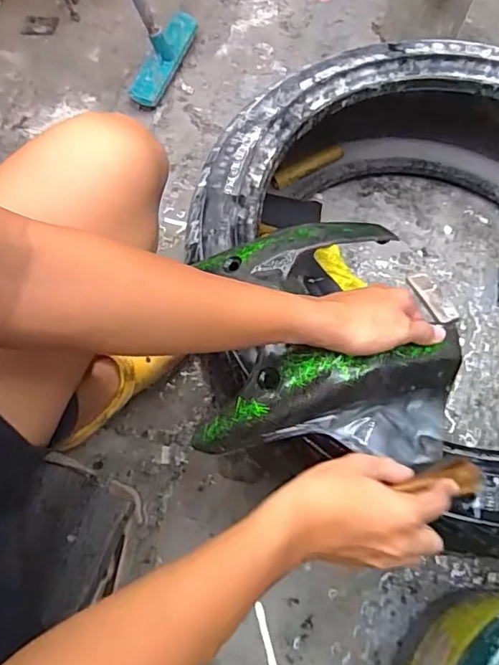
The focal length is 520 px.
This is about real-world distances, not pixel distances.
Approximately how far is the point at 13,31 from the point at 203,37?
1.363 feet

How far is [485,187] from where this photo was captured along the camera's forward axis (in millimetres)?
904

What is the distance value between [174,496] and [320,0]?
109.6 centimetres

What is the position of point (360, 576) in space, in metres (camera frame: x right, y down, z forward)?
(0.143, 0.300, 0.717)

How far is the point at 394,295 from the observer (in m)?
0.45

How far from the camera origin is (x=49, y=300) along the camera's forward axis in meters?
0.31

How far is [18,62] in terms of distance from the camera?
1.03 metres

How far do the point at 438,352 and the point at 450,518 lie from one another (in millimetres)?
155

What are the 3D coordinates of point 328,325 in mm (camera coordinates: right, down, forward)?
(61, -12, 409)

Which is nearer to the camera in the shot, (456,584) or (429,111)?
(456,584)

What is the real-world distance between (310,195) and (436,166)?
0.801ft

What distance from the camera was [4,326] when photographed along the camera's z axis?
0.30 metres

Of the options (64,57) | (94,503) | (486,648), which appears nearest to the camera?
(486,648)

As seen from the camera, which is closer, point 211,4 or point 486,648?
point 486,648

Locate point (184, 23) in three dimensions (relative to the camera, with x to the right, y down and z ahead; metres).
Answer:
(-0.136, -0.658, 1.018)

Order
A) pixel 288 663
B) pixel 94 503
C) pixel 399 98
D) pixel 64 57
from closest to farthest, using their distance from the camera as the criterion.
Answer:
pixel 94 503 → pixel 288 663 → pixel 399 98 → pixel 64 57

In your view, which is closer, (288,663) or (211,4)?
(288,663)

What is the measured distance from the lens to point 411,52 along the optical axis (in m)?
0.71

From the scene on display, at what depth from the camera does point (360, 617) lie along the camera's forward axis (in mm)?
701

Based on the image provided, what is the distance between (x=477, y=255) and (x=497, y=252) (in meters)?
0.04

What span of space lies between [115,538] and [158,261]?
295 millimetres

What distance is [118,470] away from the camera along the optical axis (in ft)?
2.46

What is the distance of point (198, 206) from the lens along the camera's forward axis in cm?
62.5
